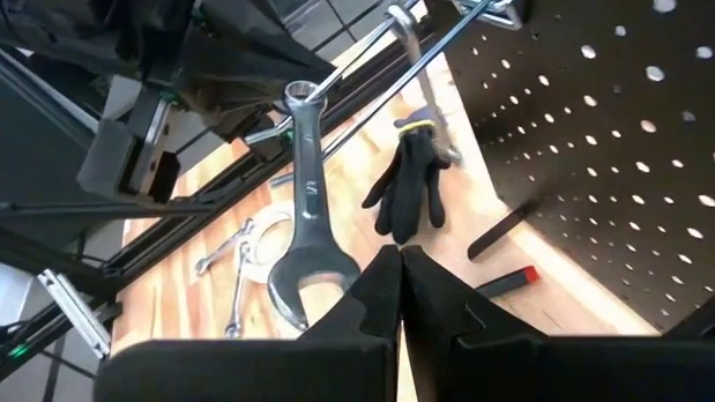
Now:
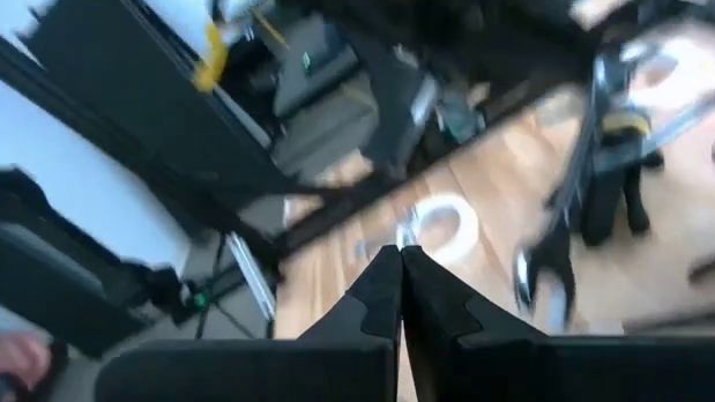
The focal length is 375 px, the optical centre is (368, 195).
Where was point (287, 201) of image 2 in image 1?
[128, 224]
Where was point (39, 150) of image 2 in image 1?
out of view
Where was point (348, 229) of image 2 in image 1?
[190, 246]
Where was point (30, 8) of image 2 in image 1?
out of view
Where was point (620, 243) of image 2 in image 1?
[424, 232]
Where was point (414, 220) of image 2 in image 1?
[253, 230]
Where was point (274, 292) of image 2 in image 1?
[108, 327]
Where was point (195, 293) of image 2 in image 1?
[14, 346]
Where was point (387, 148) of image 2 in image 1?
moved
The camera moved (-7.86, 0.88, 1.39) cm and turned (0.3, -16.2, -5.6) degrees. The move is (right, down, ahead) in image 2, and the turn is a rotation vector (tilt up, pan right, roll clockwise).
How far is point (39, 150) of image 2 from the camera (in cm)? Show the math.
Match in image 1: out of view, so can't triangulate
Depth ≈ 231.4 cm
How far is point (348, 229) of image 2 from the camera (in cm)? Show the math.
Match in image 1: (190, 246)
Lens distortion: small
With the camera's turn undone = (190, 246) rotated by (-0.3, 16.2, 5.6) degrees = (303, 232)
Shift in x = 303 - 348 = -45 px
Pixels from centre = 303 - 368 = -65 px
Depth = (focal length × move right - pixels from centre × move ahead) / shift = (375 × (-7.86) - (-65) × 1.39) / (-45) = (-2947.5 - (-90.35)) / (-45) = -2857.15 / (-45) = 63.5 cm
